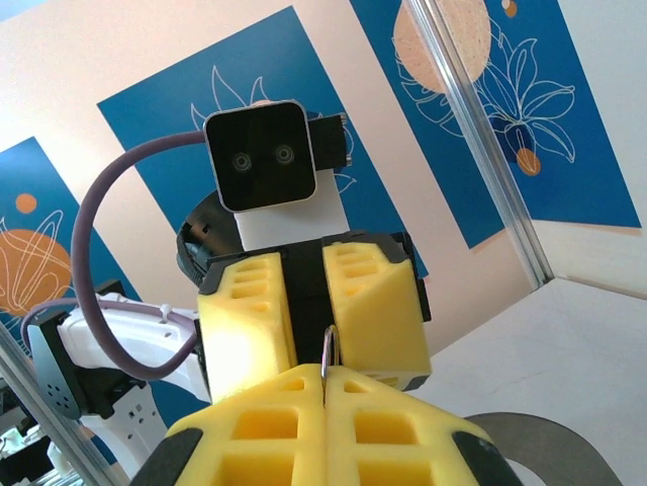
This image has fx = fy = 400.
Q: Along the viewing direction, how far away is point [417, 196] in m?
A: It's roughly 0.843 m from the lens.
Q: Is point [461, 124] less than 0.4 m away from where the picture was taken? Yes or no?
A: no
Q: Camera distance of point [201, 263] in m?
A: It's 0.252 m away.
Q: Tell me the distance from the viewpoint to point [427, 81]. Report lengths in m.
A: Roughly 0.820 m from the viewpoint.
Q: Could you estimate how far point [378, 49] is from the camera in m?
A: Its depth is about 0.795 m.
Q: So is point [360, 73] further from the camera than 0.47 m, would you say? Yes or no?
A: yes
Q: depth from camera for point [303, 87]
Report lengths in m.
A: Roughly 0.780 m.
